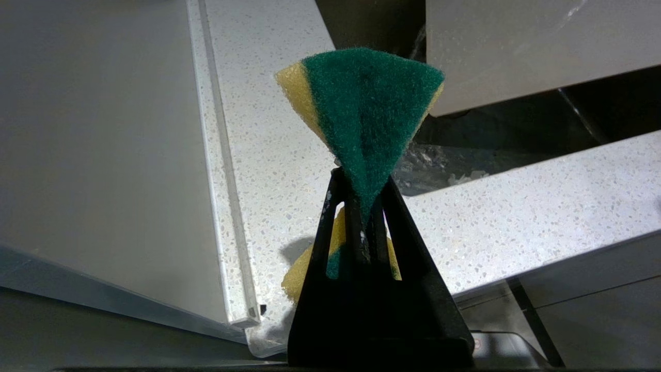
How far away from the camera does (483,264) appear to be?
30.2 cm

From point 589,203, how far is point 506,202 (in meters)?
0.081

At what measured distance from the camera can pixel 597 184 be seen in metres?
0.337

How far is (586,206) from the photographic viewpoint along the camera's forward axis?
0.325m

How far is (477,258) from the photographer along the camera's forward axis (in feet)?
0.998

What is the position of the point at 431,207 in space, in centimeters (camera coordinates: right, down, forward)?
(10.0, 1.8, 33.0)

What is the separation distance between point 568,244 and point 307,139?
27.5cm

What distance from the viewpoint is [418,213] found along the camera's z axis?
1.069ft

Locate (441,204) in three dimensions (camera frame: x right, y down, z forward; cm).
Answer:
(11.0, 1.5, 33.2)

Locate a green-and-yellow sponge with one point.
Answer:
(363, 113)

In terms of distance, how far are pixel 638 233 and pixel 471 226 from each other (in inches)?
6.06

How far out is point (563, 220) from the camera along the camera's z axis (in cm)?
31.9

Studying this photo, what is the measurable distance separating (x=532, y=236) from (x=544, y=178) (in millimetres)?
69

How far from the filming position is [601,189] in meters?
0.333

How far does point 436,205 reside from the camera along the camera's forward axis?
1.089 ft
